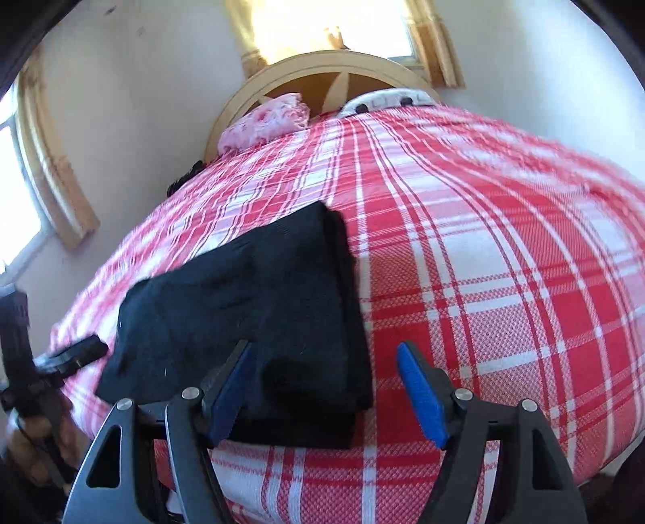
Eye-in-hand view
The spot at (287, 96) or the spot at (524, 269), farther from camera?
the spot at (287, 96)

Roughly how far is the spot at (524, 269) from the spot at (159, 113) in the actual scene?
approx. 247.1 cm

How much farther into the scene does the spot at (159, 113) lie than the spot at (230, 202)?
approx. 93.2 cm

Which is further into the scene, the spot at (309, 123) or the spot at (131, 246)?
the spot at (309, 123)

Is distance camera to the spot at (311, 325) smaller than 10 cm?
no

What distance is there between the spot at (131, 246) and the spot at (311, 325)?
approx. 71.6 cm

